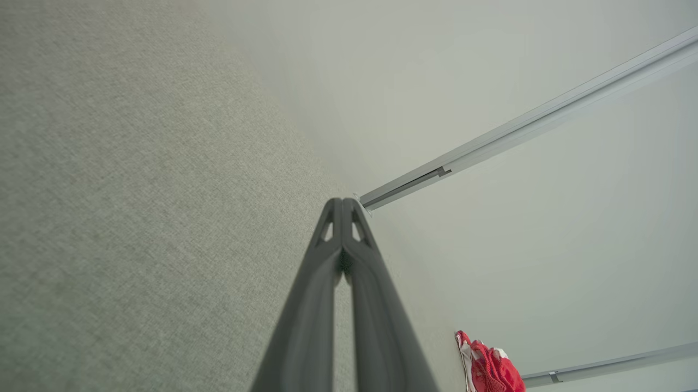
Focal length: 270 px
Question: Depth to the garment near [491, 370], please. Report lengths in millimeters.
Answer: ~496 millimeters

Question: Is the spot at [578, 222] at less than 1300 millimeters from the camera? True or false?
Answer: true

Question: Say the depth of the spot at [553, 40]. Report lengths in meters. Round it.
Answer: ~0.53 meters

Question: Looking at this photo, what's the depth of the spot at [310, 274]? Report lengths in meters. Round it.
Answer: ~0.07 meters

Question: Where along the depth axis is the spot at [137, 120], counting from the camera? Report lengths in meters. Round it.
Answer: ~0.19 meters

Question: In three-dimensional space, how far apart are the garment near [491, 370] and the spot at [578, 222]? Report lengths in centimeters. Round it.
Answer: ~51 centimeters

